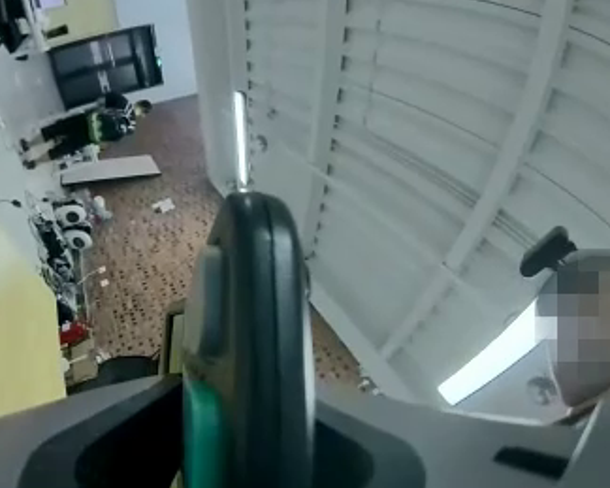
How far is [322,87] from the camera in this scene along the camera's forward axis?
2.232 m

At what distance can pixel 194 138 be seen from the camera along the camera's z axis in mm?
5642

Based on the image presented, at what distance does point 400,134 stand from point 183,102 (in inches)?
294.13

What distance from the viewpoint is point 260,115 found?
3.375m

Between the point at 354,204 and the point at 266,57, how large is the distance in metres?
1.858

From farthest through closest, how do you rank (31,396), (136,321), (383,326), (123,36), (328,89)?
1. (123,36)
2. (383,326)
3. (136,321)
4. (328,89)
5. (31,396)

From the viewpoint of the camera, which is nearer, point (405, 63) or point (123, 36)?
point (405, 63)

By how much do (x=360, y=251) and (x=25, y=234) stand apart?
3166 millimetres

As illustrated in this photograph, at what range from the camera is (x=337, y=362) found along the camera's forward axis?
2759 millimetres

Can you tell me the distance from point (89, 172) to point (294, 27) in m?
3.994

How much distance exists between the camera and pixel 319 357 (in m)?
2.766

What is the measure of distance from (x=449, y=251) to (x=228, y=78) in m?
3.244

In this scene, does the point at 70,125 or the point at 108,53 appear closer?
the point at 70,125

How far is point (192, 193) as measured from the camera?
14.090 feet

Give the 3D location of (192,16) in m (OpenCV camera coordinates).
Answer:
(-1.231, -2.959, 2.851)

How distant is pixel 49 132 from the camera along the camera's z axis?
2.265 meters

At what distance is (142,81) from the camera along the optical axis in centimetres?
617.2

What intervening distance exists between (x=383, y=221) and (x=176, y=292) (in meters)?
2.267

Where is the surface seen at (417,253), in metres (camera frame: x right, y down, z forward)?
(0.910, 0.078, 2.396)

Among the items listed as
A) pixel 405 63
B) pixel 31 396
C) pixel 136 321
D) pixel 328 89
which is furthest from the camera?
pixel 136 321

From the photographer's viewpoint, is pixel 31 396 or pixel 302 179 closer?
pixel 31 396

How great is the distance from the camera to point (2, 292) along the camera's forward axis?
31.1 centimetres

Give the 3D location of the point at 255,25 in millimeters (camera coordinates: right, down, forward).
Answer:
(-402, -2422, 2677)
